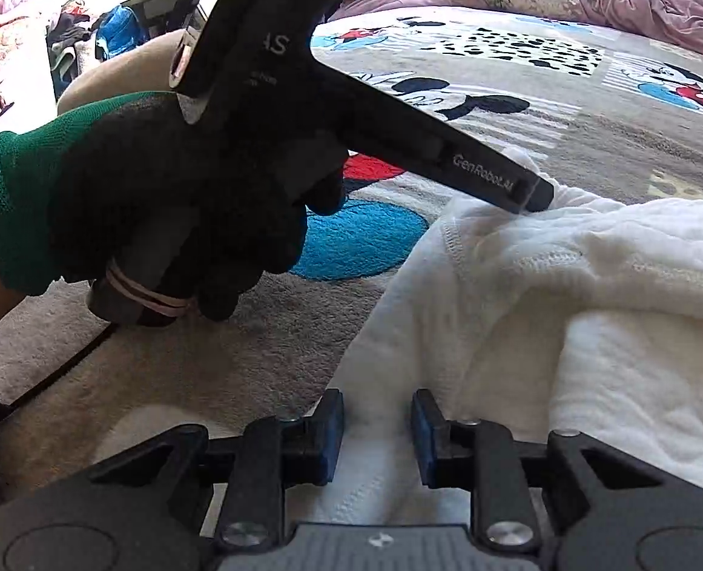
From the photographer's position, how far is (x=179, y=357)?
189 millimetres

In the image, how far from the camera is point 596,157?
30.3 cm

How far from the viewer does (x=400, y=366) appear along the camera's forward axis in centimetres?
16.0

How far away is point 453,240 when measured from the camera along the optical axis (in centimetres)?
18.5

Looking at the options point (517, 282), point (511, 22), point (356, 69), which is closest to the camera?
point (517, 282)

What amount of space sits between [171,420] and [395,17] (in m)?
1.014

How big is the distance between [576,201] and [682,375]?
4.09 inches

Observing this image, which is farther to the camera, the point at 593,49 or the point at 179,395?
the point at 593,49

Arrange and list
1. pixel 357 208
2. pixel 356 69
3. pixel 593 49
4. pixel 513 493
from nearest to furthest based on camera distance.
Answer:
pixel 513 493 < pixel 357 208 < pixel 356 69 < pixel 593 49

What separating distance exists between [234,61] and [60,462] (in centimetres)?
16.7

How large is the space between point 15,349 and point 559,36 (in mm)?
970

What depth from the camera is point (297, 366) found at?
181 millimetres

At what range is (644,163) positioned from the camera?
0.296 m

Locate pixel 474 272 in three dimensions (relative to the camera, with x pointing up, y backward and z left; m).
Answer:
(0.005, -0.171, -0.047)

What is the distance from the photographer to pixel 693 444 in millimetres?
98

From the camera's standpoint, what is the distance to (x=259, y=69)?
0.410ft

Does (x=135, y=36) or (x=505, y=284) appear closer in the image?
(x=505, y=284)

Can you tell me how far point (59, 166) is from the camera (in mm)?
133

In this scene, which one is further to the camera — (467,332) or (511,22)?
(511,22)

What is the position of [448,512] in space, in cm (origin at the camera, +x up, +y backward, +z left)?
(-6.1, -10.8, -2.5)

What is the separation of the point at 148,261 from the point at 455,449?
0.129 meters

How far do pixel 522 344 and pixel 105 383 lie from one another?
179mm

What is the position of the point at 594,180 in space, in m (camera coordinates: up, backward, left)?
(0.075, -0.278, -0.169)
